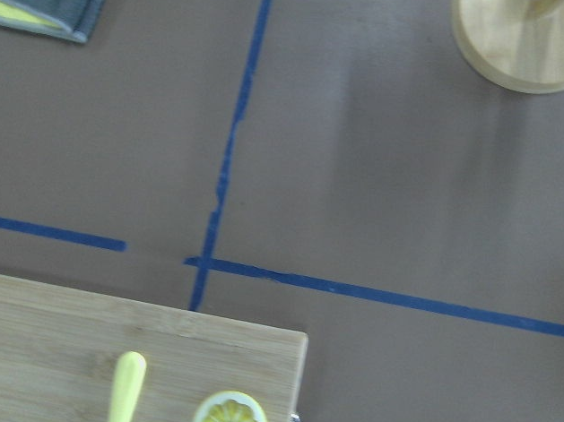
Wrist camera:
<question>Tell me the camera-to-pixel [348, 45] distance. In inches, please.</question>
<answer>The range from the camera to pixel [348, 45] is 15.0 inches.</answer>
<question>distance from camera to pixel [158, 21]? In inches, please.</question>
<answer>The distance from the camera to pixel [158, 21] is 15.4 inches.</answer>
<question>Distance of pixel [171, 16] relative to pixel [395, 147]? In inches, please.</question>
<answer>In the real scene, pixel [395, 147] and pixel [171, 16] are separated by 9.5 inches, point to point.</answer>
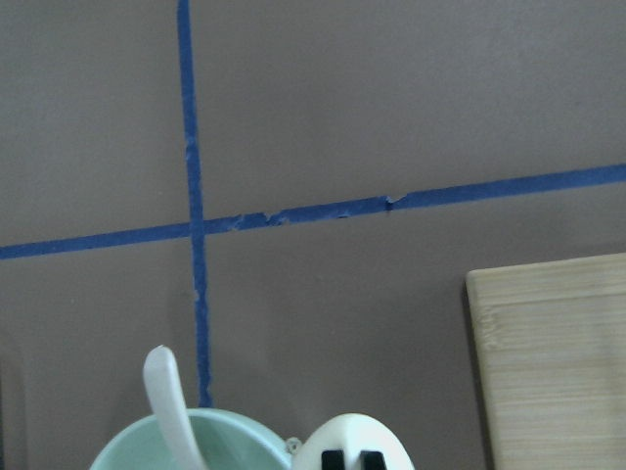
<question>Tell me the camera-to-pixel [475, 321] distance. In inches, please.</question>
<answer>The range from the camera to pixel [475, 321] is 9.5 inches.</answer>
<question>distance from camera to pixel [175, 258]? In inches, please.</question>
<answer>The distance from the camera to pixel [175, 258] is 12.0 inches.</answer>
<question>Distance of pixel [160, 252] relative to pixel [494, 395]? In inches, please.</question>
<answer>In the real scene, pixel [494, 395] and pixel [160, 252] are separated by 8.8 inches, point to point.</answer>
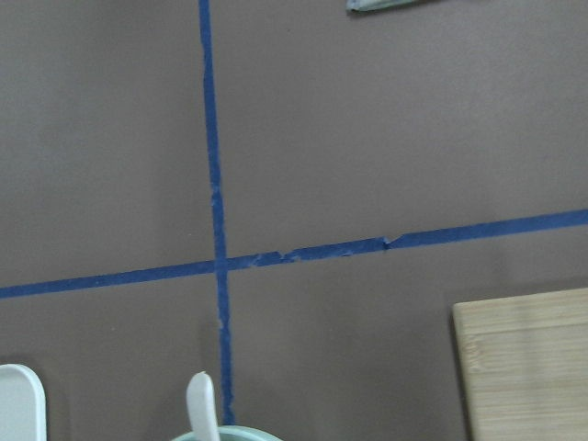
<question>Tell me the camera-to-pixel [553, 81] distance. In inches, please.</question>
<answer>The range from the camera to pixel [553, 81] is 11.6 inches.</answer>
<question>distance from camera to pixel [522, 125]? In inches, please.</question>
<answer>The distance from the camera to pixel [522, 125] is 11.6 inches.</answer>
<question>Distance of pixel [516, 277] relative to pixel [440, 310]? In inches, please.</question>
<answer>In the real scene, pixel [440, 310] and pixel [516, 277] are separated by 2.1 inches, point to point.</answer>
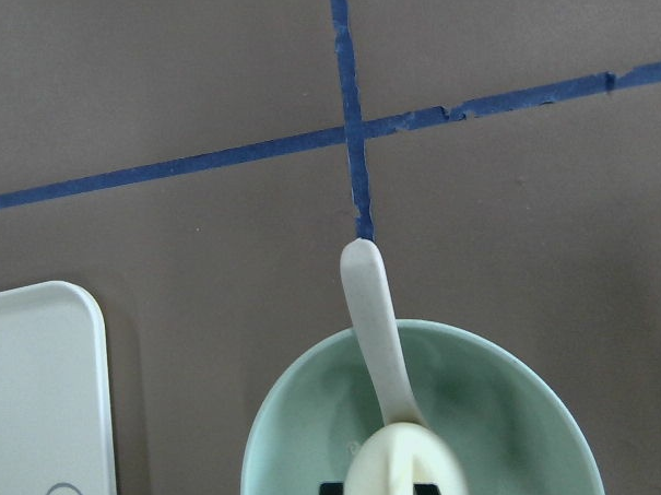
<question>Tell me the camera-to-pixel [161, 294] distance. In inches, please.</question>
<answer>The range from the camera to pixel [161, 294] is 11.8 inches.</answer>
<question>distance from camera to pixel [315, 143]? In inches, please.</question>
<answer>The distance from the camera to pixel [315, 143] is 11.1 inches.</answer>
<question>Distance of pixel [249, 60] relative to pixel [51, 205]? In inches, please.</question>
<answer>In the real scene, pixel [51, 205] and pixel [249, 60] are separated by 6.3 inches, point to point.</answer>
